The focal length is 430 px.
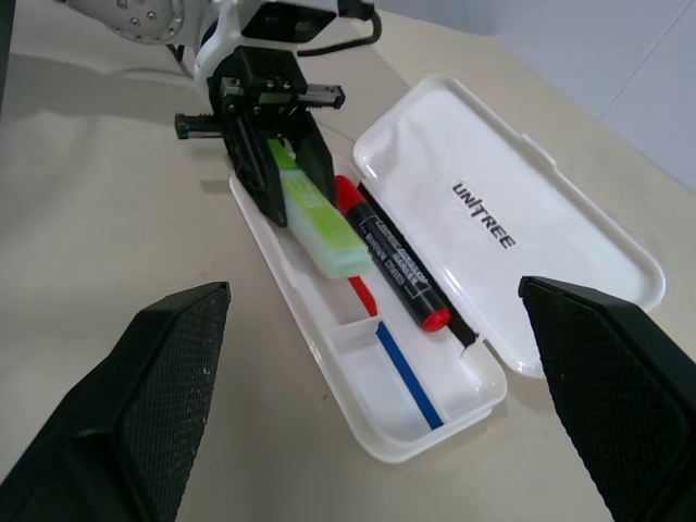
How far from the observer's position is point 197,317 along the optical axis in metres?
0.082

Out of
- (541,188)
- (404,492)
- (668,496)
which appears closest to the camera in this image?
(668,496)

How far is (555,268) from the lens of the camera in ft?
0.811

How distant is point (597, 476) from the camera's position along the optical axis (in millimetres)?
72

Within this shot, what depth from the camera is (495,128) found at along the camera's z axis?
270mm

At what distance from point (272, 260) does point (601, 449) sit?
18.5 cm

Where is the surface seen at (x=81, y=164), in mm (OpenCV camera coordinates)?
(-150, -55, 244)

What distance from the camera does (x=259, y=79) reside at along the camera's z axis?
0.226 m

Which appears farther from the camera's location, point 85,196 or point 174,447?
point 85,196

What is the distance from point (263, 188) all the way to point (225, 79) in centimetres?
6.4

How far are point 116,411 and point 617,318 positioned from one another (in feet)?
0.254

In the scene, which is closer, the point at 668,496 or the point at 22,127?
the point at 668,496

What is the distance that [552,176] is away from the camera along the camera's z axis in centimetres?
25.5

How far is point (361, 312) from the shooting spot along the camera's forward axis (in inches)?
9.61

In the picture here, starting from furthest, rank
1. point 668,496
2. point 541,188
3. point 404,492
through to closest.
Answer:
point 541,188
point 404,492
point 668,496

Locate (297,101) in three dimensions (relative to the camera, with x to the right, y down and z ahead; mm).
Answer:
(-26, -94, 254)

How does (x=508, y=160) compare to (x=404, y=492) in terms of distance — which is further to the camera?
(x=508, y=160)

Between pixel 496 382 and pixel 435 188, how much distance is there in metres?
0.127

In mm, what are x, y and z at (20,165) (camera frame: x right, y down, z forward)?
(-174, -52, 230)

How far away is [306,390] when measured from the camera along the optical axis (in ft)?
0.666

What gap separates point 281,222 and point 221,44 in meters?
0.101

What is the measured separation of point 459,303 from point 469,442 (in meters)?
0.082

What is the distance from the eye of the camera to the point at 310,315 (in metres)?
0.219
